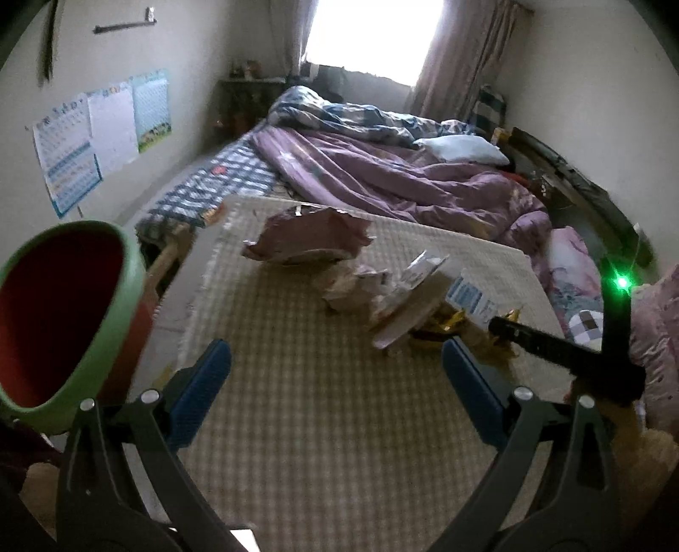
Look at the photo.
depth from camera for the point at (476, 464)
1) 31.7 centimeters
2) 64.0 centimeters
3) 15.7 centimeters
3)
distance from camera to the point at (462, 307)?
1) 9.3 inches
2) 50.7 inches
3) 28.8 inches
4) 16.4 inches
1)
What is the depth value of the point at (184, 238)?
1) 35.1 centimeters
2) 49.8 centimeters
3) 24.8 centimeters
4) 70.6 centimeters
4)
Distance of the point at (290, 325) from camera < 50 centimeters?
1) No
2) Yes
2)
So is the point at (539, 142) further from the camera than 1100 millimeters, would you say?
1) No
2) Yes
2)
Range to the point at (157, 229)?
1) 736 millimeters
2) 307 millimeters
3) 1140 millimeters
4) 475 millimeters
1)
